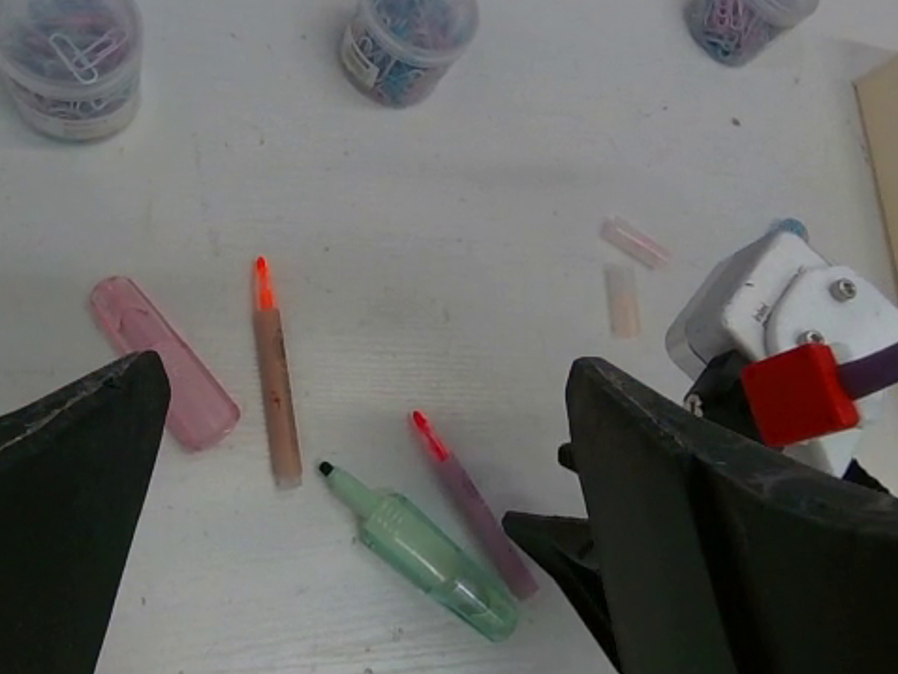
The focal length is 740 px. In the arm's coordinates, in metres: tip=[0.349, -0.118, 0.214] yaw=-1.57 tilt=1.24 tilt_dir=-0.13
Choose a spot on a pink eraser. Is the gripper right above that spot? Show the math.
Pink eraser: pixel (205, 413)
Where the gripper would land: (226, 462)
Offset right in the image ≈ -0.012 m
Offset up in the image ≈ 0.019 m
Image right, in the arm's axes = (cos(yaw), sin(yaw)) = (cos(-1.57), sin(-1.57)) = (0.001, -1.000)
Image up, in the arm's axes = (-sin(yaw), cos(yaw)) = (1.000, 0.001)
Move = offset right × image right + offset up × image up = -0.012 × (0.001, -1.000) + 0.019 × (1.000, 0.001) = (0.019, 0.012) m
Goal = tip + move = (0.349, -0.118) + (0.019, 0.012) = (0.368, -0.106) m
Length of the move = √(0.019² + 0.012²) = 0.022 m
Lined up (within 0.02 m)? 0.022 ≥ 0.02, so no
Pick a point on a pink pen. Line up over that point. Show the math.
Pink pen: pixel (455, 483)
Where the gripper would land: (226, 462)
Offset right in the image ≈ 0.107 m
Offset up in the image ≈ -0.005 m
Image right, in the arm's axes = (cos(yaw), sin(yaw)) = (cos(-1.57), sin(-1.57)) = (0.001, -1.000)
Image up, in the arm's axes = (-sin(yaw), cos(yaw)) = (1.000, 0.001)
Move = offset right × image right + offset up × image up = 0.107 × (0.001, -1.000) + (-0.005) × (1.000, 0.001) = (-0.005, -0.107) m
Goal = tip + move = (0.349, -0.118) + (-0.005, -0.107) = (0.344, -0.225) m
Length of the move = √((-0.005)² + (-0.107)²) = 0.107 m
Lined up before moving (within 0.02 m)? 0.107 ≥ 0.02, so no
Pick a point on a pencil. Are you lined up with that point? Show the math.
Pencil: pixel (267, 323)
Where the gripper would land: (226, 462)
Offset right in the image ≈ 0.013 m
Offset up in the image ≈ 0.062 m
Image right, in the arm's axes = (cos(yaw), sin(yaw)) = (cos(-1.57), sin(-1.57)) = (0.001, -1.000)
Image up, in the arm's axes = (-sin(yaw), cos(yaw)) = (1.000, 0.001)
Move = offset right × image right + offset up × image up = 0.013 × (0.001, -1.000) + 0.062 × (1.000, 0.001) = (0.062, -0.013) m
Goal = tip + move = (0.349, -0.118) + (0.062, -0.013) = (0.411, -0.131) m
Length of the move = √(0.062² + (-0.013)²) = 0.063 m
Lined up (within 0.02 m)? 0.063 ≥ 0.02, so no
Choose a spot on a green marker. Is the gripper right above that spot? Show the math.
Green marker: pixel (393, 526)
Where the gripper would land: (226, 462)
Offset right in the image ≈ 0.073 m
Offset up in the image ≈ -0.026 m
Image right, in the arm's axes = (cos(yaw), sin(yaw)) = (cos(-1.57), sin(-1.57)) = (0.001, -1.000)
Image up, in the arm's axes = (-sin(yaw), cos(yaw)) = (1.000, 0.001)
Move = offset right × image right + offset up × image up = 0.073 × (0.001, -1.000) + (-0.026) × (1.000, 0.001) = (-0.026, -0.073) m
Goal = tip + move = (0.349, -0.118) + (-0.026, -0.073) = (0.323, -0.191) m
Length of the move = √((-0.026)² + (-0.073)²) = 0.077 m
Lined up (within 0.02 m)? 0.077 ≥ 0.02, so no
